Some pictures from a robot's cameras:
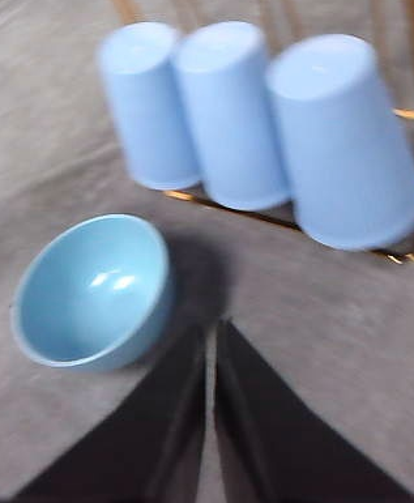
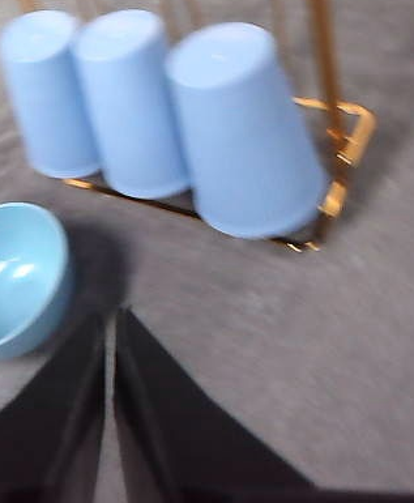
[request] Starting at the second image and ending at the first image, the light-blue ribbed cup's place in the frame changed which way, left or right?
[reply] right
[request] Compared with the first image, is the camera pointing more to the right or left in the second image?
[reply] right
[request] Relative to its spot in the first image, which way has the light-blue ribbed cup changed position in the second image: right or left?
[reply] left
